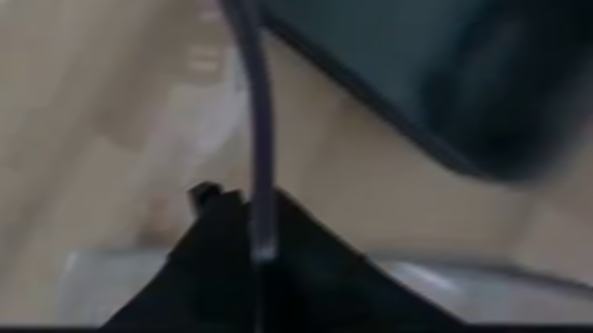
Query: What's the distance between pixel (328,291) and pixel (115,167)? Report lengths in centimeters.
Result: About 28.9 cm, straight-line.
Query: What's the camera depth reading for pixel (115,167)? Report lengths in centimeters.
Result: Roughly 33.5 cm from the viewpoint.
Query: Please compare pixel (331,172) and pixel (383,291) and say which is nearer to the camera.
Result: That would be pixel (383,291).
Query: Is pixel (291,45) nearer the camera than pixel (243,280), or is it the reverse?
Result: Closer: pixel (243,280)
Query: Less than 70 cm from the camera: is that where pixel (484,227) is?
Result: yes
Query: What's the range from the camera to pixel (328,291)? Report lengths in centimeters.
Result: 7.0 cm from the camera.
